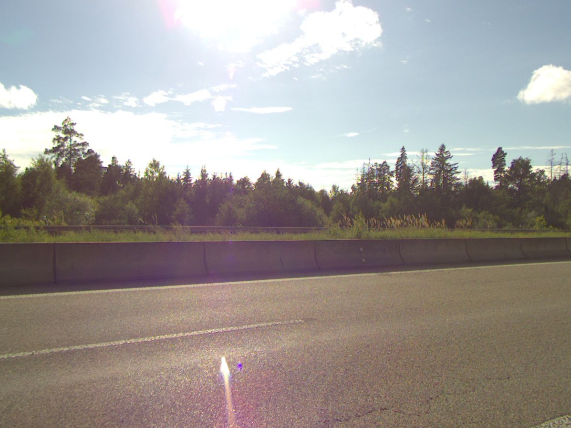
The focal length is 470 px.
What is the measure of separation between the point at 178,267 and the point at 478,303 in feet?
20.5

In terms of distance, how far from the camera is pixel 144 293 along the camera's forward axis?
807 centimetres

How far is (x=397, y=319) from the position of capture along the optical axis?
699 cm

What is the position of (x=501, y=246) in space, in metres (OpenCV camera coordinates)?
(8.23, 1.20, 19.18)

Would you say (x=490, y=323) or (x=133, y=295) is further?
(x=133, y=295)

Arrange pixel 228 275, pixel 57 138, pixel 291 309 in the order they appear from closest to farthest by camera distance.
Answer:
pixel 291 309
pixel 228 275
pixel 57 138

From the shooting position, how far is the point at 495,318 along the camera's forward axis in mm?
7356

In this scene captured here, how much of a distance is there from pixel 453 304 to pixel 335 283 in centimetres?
255

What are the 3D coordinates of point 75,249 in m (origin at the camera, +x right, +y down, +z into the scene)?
(-4.47, 0.73, 9.55)

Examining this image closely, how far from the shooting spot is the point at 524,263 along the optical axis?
53.4ft

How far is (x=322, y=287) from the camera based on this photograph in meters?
9.59

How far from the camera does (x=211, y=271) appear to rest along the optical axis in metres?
11.2

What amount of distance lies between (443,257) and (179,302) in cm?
1168

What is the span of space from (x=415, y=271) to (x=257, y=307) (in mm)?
6746

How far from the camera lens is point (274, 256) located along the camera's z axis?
498 inches

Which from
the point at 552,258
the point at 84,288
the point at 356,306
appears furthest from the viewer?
the point at 552,258

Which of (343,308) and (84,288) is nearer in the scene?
(343,308)

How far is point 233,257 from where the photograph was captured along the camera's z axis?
11.9m

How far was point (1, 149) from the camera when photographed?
2511 inches

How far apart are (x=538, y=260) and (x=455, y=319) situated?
38.7ft

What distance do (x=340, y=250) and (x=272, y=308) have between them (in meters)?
6.98

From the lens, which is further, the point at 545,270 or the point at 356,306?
the point at 545,270

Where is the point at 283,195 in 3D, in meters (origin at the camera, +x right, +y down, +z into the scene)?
(-0.58, -2.93, 78.56)
